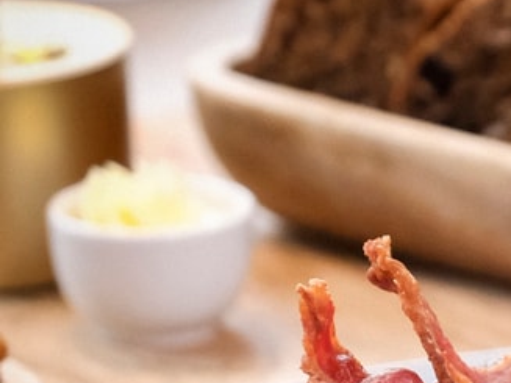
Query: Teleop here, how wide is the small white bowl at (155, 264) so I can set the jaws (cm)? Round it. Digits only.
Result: 5
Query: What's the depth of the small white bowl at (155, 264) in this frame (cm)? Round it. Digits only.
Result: 79
